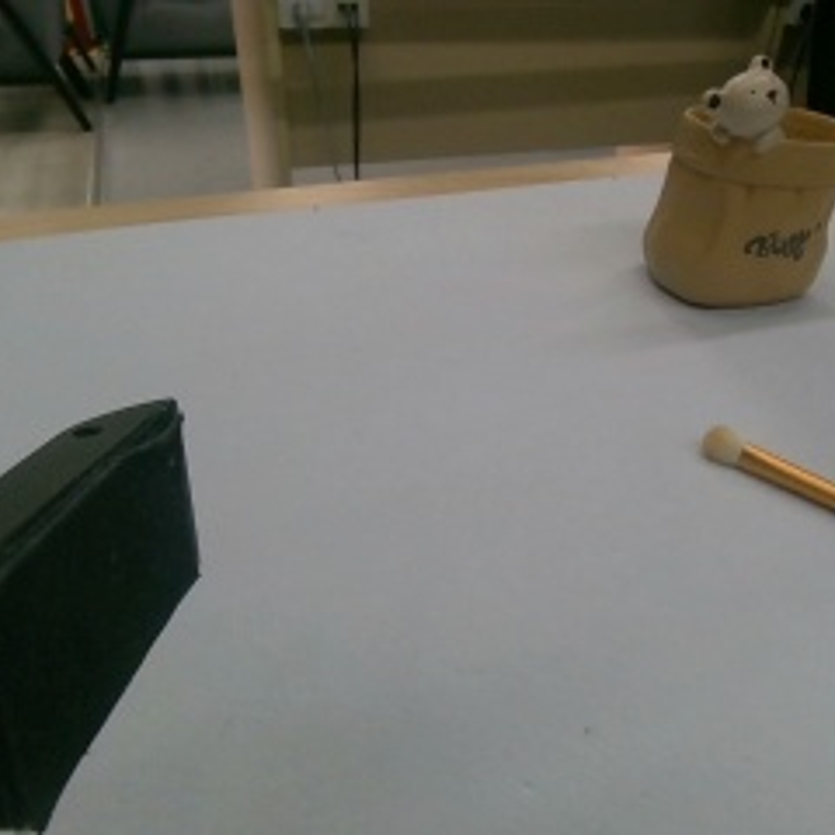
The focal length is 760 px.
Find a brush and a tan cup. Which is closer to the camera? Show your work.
Brush: pixel (728, 450), depth ≈ 25.5 cm
Tan cup: pixel (735, 241), depth ≈ 33.2 cm
Compare the depths: 25.5 < 33.2
Closer to the camera: brush
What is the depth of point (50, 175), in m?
2.514
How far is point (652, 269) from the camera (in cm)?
36.6
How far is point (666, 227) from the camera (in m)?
0.353
